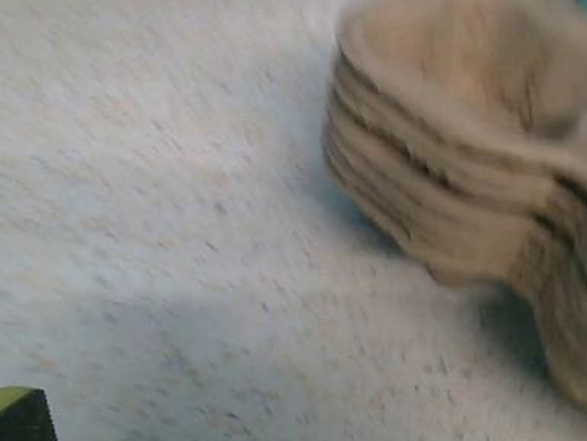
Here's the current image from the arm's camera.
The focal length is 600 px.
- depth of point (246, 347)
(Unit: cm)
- 23.1 centimetres or so.
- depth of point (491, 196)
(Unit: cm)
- 17.6 centimetres or so.
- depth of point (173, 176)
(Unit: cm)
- 28.9 centimetres or so.
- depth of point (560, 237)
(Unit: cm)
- 18.0 centimetres or so.
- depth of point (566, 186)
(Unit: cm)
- 17.2 centimetres or so.
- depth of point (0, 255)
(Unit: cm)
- 25.6 centimetres or so.
